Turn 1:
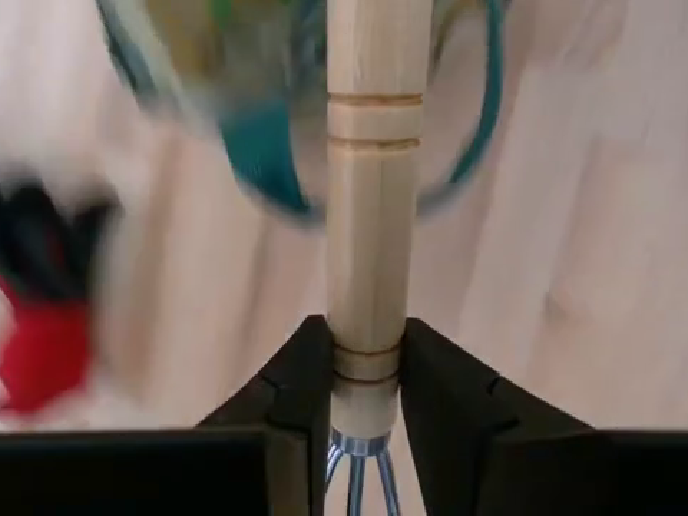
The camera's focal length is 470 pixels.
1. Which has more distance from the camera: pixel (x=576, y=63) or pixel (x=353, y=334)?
pixel (x=576, y=63)
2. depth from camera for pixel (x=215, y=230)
30.7 centimeters
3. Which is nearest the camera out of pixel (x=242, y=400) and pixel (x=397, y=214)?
pixel (x=242, y=400)
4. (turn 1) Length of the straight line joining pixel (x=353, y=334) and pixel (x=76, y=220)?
29.9 centimeters
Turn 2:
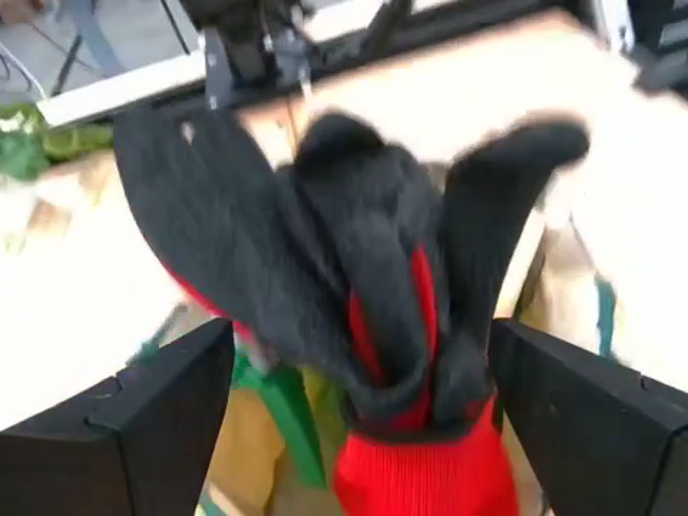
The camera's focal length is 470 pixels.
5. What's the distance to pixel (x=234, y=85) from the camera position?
54.0 centimeters
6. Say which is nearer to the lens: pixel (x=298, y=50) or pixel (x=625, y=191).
pixel (x=625, y=191)
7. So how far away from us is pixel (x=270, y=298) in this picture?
11.6 centimeters
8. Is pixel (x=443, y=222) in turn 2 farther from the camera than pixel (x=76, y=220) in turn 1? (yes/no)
no
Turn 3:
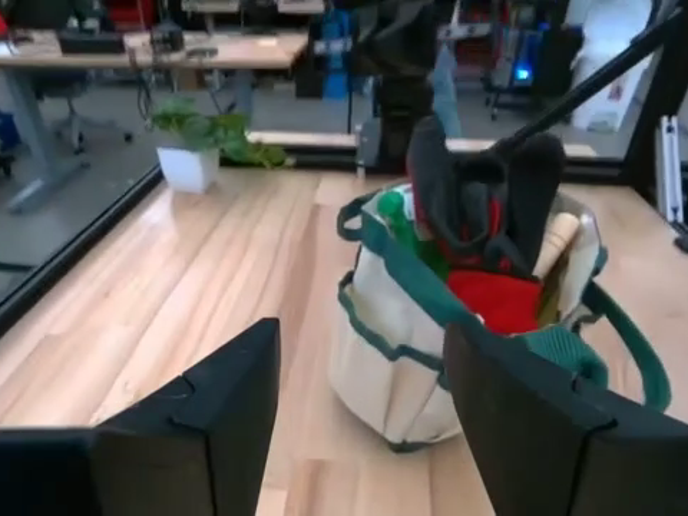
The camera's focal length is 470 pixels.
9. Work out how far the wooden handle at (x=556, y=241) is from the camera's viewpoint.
32.1 centimeters
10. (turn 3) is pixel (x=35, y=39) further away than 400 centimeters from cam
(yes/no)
no
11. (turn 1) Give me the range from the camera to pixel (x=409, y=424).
9.0 centimeters
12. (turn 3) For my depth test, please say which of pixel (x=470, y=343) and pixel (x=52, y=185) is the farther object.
pixel (x=52, y=185)
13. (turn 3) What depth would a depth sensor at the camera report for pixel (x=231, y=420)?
6.7 centimeters
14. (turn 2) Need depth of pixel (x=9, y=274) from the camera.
44.1 centimeters
